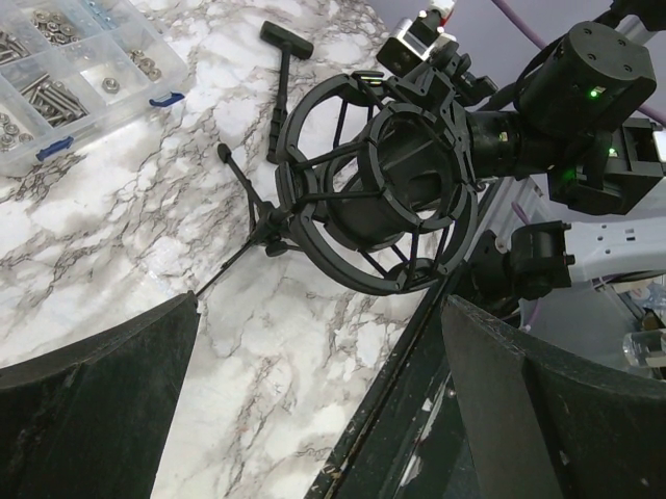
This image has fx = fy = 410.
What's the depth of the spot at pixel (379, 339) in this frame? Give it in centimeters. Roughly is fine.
49 centimeters
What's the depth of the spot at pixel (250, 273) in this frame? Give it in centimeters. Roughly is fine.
43 centimeters
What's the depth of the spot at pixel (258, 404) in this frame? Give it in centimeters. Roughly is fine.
39 centimeters
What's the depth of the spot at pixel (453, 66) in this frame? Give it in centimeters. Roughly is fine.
31 centimeters
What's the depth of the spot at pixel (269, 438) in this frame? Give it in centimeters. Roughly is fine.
39 centimeters
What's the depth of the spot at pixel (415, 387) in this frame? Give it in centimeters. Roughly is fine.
50 centimeters
